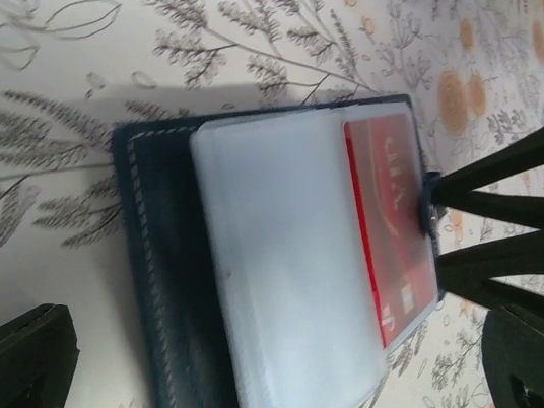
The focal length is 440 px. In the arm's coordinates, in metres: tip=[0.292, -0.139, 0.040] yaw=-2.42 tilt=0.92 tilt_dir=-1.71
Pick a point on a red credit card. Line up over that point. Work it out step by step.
Red credit card: at (381, 142)
Going straight down, the gripper lands at: (232, 318)
Error right in the image ≈ 0.083 m
Error up in the image ≈ 0.055 m
Image right, in the arm's axes = (cos(yaw), sin(yaw)) = (cos(-2.42), sin(-2.42)) = (-0.751, -0.661)
Image up, in the arm's axes = (-sin(yaw), cos(yaw)) = (0.661, -0.751)
Move = error right * image right + error up * image up = 0.083 * (-0.751, -0.661) + 0.055 * (0.661, -0.751) = (-0.026, -0.096) m
Goal = tip + move = (0.292, -0.139) + (-0.026, -0.096) = (0.266, -0.235) m
Length of the move = sqrt((-0.026)^2 + (-0.096)^2) = 0.099 m
Already lined up (within 0.02 m)? 0.099 >= 0.02, so no
